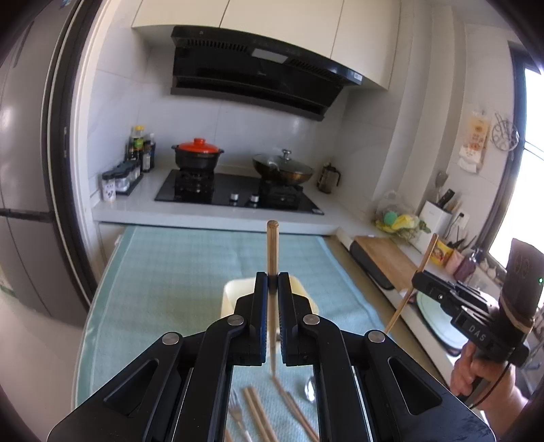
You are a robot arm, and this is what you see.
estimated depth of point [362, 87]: 96.0 centimetres
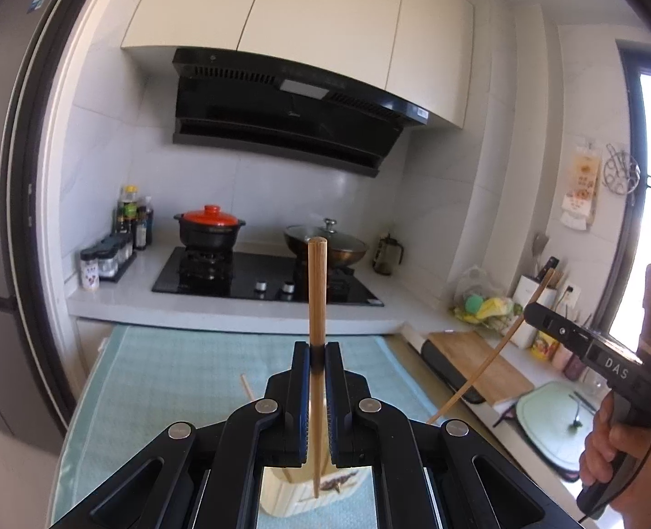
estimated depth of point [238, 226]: 88.3 centimetres
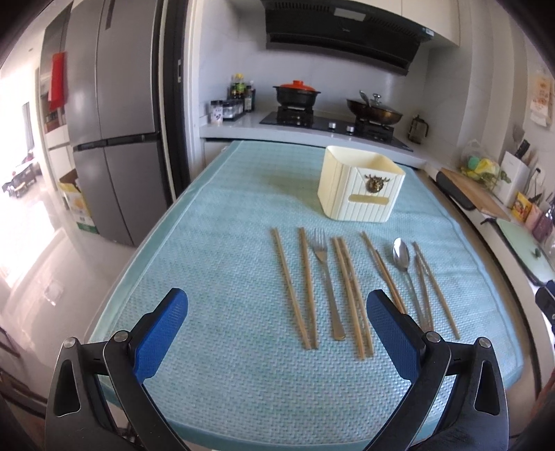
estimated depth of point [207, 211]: 42.6 centimetres
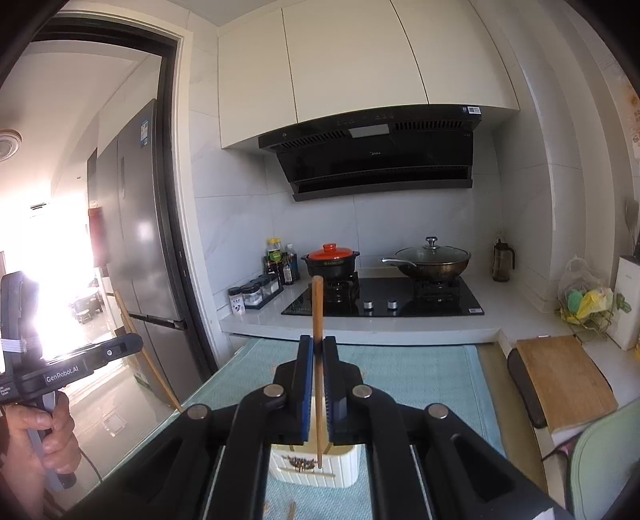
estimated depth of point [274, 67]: 73.8 centimetres
